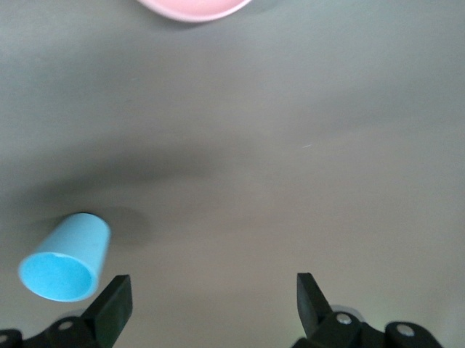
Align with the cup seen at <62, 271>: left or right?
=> Left.
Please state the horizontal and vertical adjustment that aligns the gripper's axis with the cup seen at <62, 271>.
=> 6.9 inches to the left / 2.4 inches down.
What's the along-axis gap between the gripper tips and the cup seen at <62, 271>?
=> Around 5.3 inches.
